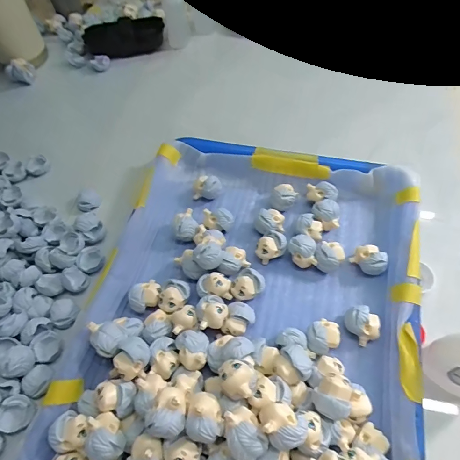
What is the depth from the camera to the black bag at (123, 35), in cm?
49.0
